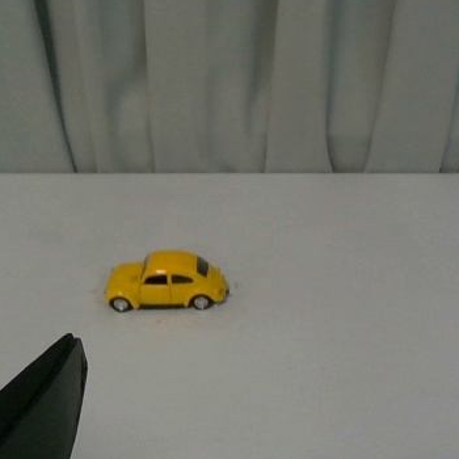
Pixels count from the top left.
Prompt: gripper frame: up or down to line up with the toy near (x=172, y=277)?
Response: You'd move down.

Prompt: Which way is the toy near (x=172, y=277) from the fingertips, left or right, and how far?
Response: Close to 5.9 centimeters to the left.

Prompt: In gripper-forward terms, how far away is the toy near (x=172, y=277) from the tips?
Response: I'd say 29.6 centimeters.

